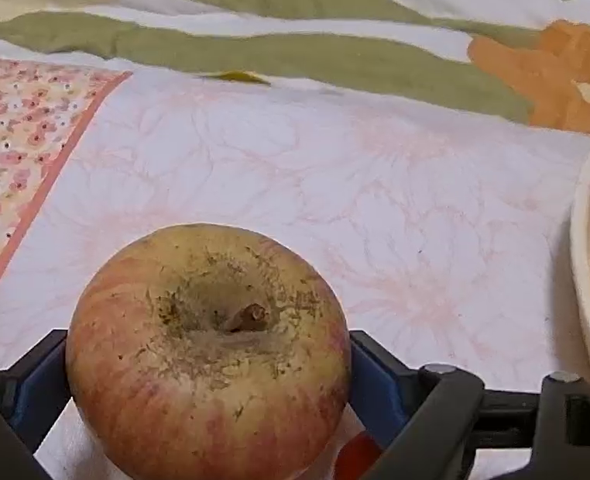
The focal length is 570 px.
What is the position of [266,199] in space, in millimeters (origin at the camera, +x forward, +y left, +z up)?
(232, 11, 16)

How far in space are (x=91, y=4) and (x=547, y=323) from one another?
66.8 cm

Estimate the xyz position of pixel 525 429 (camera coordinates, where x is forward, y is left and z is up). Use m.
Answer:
(0.090, -0.040, -0.032)

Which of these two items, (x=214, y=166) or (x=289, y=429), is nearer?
(x=289, y=429)

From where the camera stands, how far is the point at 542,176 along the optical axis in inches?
9.53

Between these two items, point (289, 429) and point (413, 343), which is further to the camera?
point (413, 343)

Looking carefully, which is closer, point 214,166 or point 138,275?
point 138,275

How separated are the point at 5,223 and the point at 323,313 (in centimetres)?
16.2

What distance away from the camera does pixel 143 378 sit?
0.103 m

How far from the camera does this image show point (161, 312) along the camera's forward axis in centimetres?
11.1

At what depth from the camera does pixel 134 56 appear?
624 millimetres

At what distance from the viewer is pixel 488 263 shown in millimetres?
214

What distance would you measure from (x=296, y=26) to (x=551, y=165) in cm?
44.3

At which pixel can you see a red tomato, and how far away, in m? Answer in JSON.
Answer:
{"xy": [355, 459], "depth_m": 0.142}

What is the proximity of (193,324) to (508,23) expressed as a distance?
25.66 inches

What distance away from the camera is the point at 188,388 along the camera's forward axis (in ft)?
0.335

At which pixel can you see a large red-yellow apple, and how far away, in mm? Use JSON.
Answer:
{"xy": [207, 393], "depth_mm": 102}

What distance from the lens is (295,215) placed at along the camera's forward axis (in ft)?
0.744

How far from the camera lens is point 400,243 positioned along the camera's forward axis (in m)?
0.220
